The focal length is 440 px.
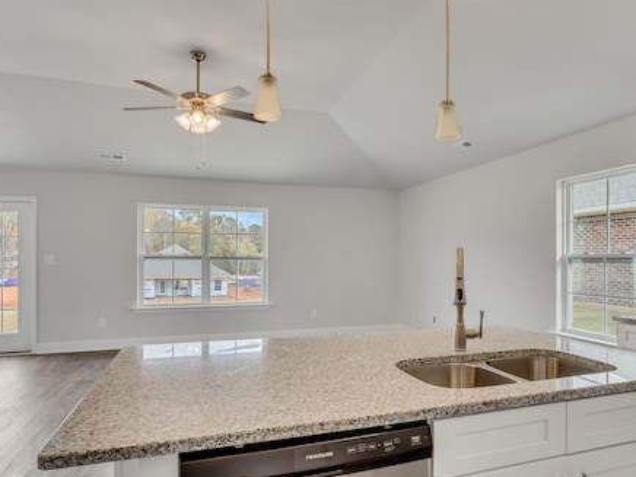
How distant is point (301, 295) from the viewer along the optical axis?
6.74 metres

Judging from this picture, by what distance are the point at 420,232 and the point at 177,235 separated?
3505mm

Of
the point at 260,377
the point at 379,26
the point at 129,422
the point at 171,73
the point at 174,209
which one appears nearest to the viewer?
the point at 129,422

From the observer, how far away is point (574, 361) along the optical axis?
1654 millimetres

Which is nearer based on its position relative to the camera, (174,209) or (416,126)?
(416,126)

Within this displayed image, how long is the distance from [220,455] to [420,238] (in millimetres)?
5770

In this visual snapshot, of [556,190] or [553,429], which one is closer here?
[553,429]

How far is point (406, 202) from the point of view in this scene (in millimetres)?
6926

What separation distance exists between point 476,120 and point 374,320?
12.6 feet

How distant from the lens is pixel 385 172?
6.43 metres

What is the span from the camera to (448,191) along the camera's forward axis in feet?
18.8

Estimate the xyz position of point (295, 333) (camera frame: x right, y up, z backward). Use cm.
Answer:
(-33, -145, -664)

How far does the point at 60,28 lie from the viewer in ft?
11.0

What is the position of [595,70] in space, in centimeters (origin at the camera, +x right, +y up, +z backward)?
(192, 116, -296)

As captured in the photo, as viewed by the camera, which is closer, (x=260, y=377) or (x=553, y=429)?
(x=553, y=429)

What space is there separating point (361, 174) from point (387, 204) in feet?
2.94

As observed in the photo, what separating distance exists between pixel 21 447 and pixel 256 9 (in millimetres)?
3320

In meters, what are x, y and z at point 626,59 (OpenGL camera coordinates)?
(1.99, 1.16, -2.75)

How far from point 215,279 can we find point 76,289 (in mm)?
1733

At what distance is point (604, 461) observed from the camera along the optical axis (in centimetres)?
127

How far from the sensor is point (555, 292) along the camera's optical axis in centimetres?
398

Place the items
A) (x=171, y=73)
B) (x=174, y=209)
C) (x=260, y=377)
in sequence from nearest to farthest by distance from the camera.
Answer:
(x=260, y=377) → (x=171, y=73) → (x=174, y=209)

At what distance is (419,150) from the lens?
527 cm
